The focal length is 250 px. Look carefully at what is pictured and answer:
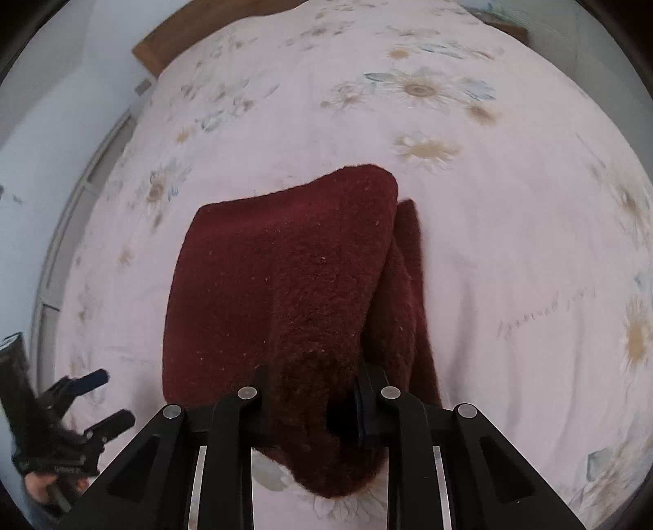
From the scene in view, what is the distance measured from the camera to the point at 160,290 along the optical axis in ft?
1.098

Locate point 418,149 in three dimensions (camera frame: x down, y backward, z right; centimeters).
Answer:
(-15.3, -25.6, 11.5)

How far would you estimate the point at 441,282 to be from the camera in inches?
8.05

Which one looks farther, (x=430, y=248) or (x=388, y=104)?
(x=388, y=104)

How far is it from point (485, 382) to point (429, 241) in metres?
0.138

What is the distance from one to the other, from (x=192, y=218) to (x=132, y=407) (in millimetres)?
338

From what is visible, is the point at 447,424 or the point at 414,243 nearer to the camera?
the point at 447,424

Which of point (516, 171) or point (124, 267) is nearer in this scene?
point (516, 171)

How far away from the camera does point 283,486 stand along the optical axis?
0.621 feet

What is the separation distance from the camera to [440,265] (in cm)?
20.9

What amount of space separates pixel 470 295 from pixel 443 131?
21.2 cm

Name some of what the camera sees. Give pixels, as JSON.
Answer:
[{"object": "wooden headboard", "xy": [163, 49]}]

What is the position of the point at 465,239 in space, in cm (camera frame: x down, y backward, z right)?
(-3.5, -20.7, 13.4)

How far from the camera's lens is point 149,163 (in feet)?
1.831

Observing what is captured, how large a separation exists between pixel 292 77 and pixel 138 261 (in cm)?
51.7

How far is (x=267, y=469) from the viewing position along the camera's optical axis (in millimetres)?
201

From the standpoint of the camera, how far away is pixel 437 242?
216 mm

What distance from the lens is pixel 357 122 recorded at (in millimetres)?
306
